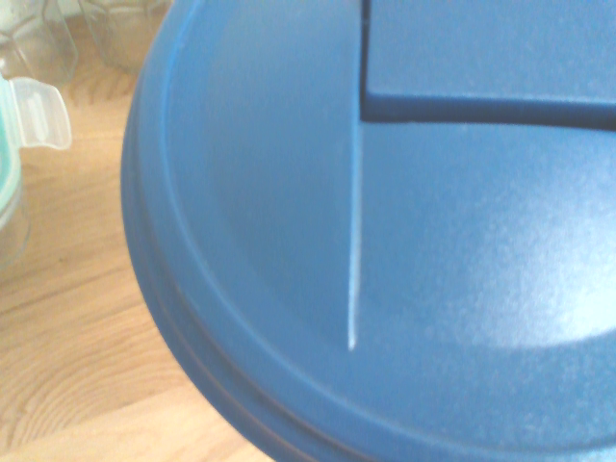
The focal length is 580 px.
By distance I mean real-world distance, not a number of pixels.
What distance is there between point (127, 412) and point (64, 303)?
6.9cm

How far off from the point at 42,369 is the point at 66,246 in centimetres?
6.8

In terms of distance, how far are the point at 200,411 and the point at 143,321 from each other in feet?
0.186

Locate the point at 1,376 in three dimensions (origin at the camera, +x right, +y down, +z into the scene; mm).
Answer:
(-153, 75, 294)

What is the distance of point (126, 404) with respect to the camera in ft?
0.945

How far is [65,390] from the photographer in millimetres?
291

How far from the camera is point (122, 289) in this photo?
0.317 meters

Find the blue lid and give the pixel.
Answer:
(385, 242)

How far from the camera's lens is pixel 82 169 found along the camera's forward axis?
0.351m

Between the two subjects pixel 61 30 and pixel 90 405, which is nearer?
pixel 90 405

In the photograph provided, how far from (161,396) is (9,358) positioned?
81 millimetres

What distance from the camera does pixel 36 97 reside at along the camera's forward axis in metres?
0.298

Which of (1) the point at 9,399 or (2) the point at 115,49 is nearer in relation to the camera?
(1) the point at 9,399

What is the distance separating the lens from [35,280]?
31.8 centimetres

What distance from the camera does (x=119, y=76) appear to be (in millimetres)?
386

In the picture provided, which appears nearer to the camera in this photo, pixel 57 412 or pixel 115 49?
pixel 57 412

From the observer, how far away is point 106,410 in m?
0.287

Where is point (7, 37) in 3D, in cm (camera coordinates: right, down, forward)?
(-17.4, -10.9, 33.9)
